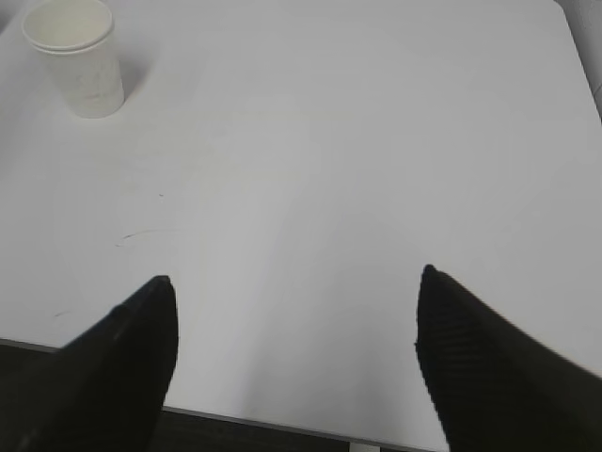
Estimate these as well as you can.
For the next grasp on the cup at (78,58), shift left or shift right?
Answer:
Left.
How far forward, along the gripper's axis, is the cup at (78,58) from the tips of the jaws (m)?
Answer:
0.306 m.
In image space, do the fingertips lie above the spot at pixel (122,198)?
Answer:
No.
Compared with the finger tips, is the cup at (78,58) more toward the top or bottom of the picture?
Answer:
Top.
